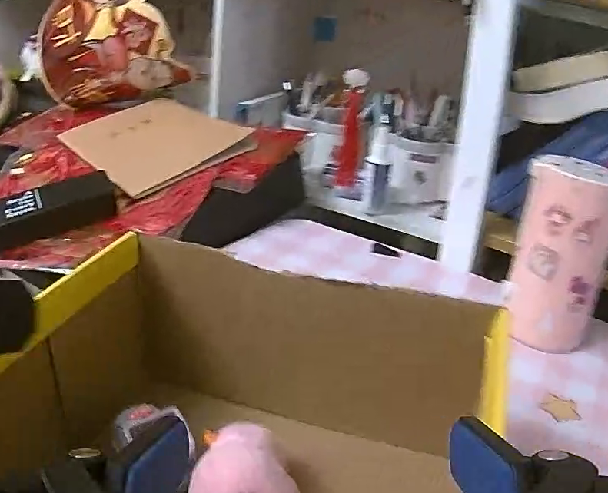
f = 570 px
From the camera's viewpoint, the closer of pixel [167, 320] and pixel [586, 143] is pixel [167, 320].
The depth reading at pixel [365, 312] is 34.0 cm.
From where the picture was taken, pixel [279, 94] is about 93.0 cm away.
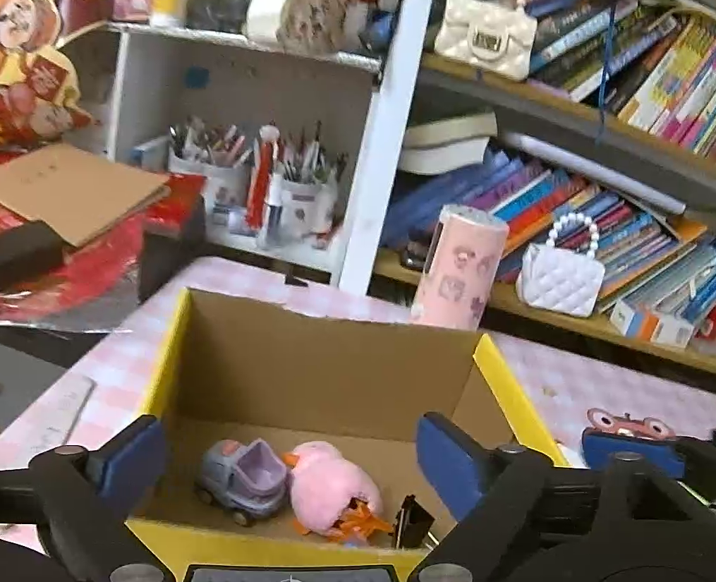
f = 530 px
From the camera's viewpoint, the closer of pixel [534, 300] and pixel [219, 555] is pixel [219, 555].
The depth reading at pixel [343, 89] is 91.8 cm.
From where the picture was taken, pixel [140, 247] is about 58.6 cm away.
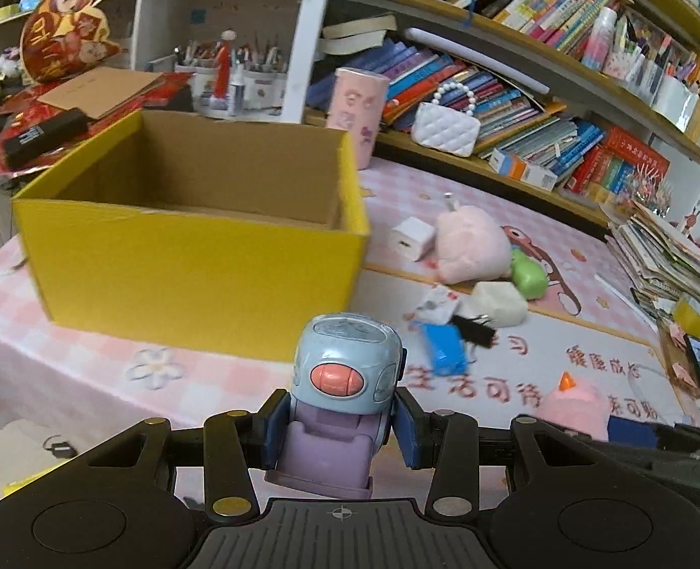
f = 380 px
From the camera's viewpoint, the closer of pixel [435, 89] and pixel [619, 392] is pixel [619, 392].
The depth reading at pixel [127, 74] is 61.6 cm.
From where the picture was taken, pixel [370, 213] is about 50.3 cm away.
